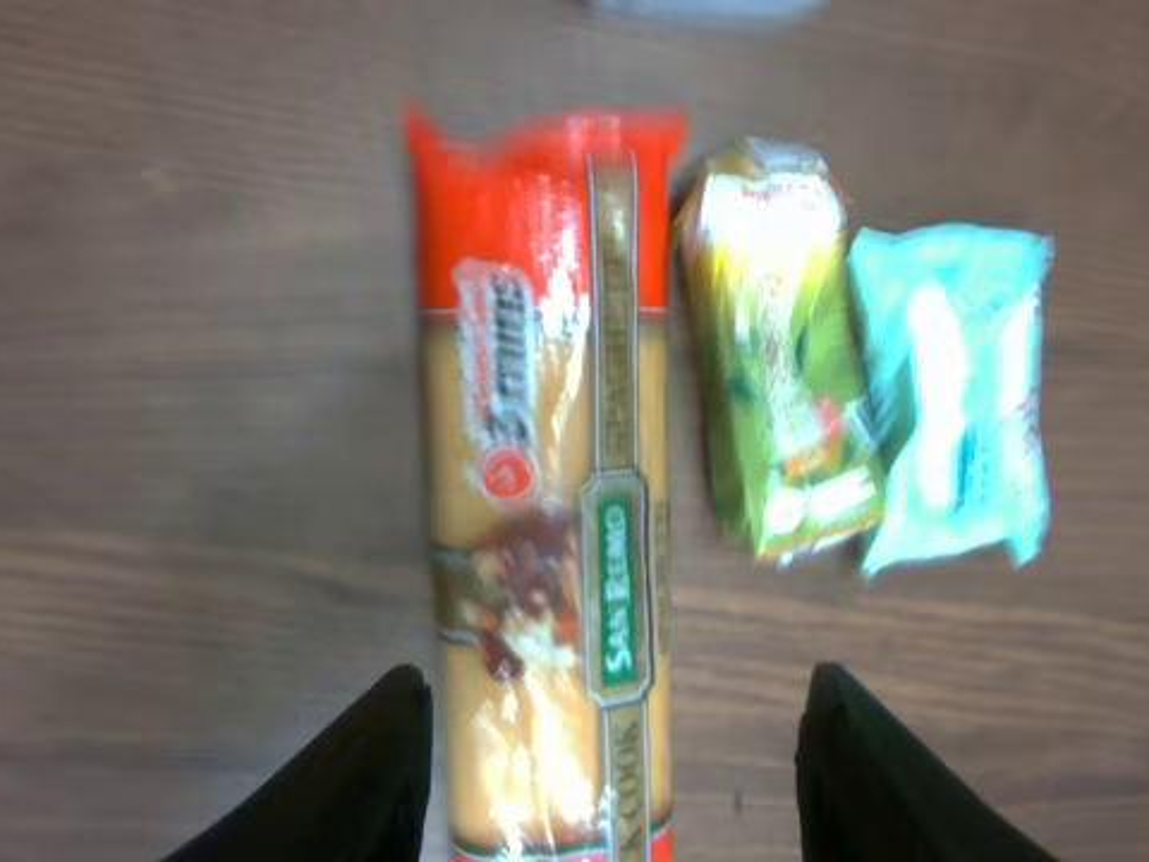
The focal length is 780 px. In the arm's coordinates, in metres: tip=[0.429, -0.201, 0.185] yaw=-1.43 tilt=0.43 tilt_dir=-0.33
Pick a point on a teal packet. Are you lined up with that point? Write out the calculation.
Teal packet: pixel (949, 276)
Spot straight below the gripper: (500, 500)
Offset right in the picture ~ 0.159 m
Offset up in the picture ~ 0.077 m
Picture right, in the arm's axes = (cos(yaw), sin(yaw)) = (cos(-1.43), sin(-1.43)) = (0.140, -0.990)
Picture up, in the arm's axes = (-sin(yaw), cos(yaw)) = (0.990, 0.140)
Move = offset right * picture right + offset up * picture up = 0.159 * (0.140, -0.990) + 0.077 * (0.990, 0.140) = (0.098, -0.147) m
New position = tip + move = (0.429, -0.201) + (0.098, -0.147) = (0.527, -0.348) m
Length of the move = sqrt(0.098**2 + (-0.147)**2) = 0.177 m
Lined up (within 0.02 m)? 0.177 >= 0.02, so no
